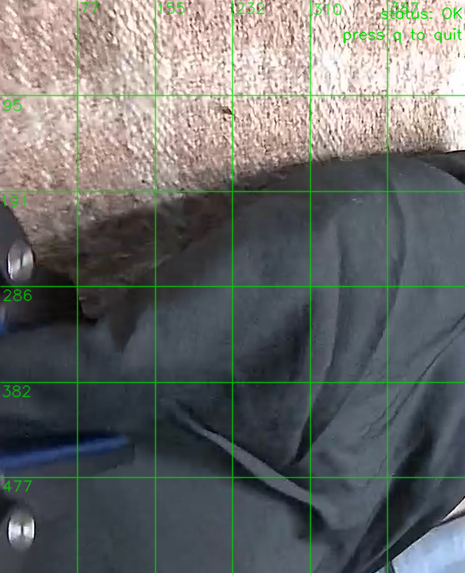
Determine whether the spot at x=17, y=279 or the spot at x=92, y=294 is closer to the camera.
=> the spot at x=17, y=279
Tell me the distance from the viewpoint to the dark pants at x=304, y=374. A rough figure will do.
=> about 114 millimeters
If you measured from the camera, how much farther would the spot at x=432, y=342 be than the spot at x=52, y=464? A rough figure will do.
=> about 49 millimeters
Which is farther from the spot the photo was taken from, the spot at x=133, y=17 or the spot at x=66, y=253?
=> the spot at x=66, y=253
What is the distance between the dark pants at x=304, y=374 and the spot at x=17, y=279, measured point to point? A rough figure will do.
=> about 65 millimeters
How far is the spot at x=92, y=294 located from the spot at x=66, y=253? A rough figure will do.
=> about 13 millimeters
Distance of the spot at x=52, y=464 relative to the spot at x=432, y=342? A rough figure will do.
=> about 104 millimeters
